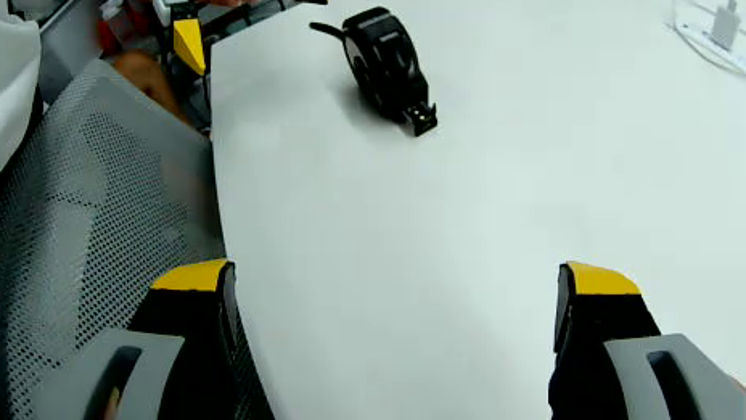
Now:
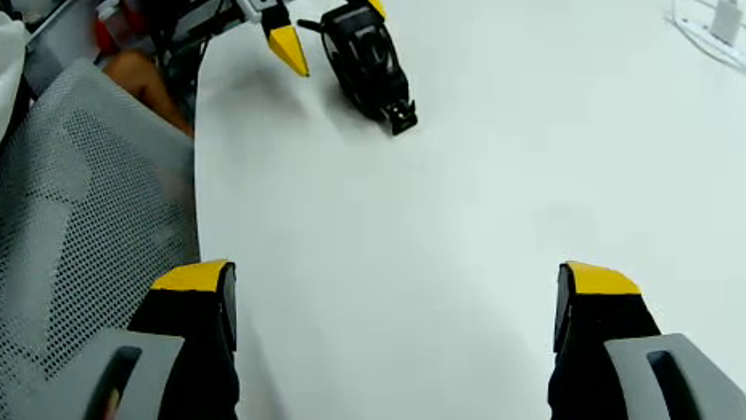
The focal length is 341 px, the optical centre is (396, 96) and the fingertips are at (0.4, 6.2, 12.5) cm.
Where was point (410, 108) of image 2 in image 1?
[431, 111]
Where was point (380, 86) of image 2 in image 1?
[402, 89]
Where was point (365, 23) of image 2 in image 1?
[389, 29]
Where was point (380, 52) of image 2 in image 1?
[404, 57]
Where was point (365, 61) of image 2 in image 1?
[389, 66]
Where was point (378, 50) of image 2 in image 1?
[402, 55]
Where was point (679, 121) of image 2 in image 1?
[679, 123]
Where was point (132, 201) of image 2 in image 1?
[151, 203]
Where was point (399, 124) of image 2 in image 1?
[420, 126]
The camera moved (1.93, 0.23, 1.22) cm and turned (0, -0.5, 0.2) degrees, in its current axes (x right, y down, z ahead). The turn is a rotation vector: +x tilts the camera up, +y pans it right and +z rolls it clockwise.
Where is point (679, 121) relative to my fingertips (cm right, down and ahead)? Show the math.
Match in image 1: (679, 123)
Lens distortion: too large to triangulate
Depth by eye ≈ 22.2 cm
Right of the camera ≈ 24.8 cm
Down from the camera ≈ 2.2 cm
Offset = (right, down, depth) - fingertips = (24.8, 2.2, 22.2) - (0.4, 6.2, 12.5) = (24.4, -4.0, 9.7) cm
Would the fingertips close on that exact spot? no
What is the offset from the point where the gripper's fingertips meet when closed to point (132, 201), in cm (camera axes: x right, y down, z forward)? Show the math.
Match in image 1: (151, 203)
Lens distortion: too large to triangulate
Depth by eye ≈ 21.7 cm
Right of the camera ≈ -22.6 cm
Down from the camera ≈ 9.0 cm
Offset = (right, down, depth) - fingertips = (-22.6, 9.0, 21.7) - (0.4, 6.2, 12.5) = (-23.0, 2.8, 9.2) cm
Would the fingertips close on that exact spot? no
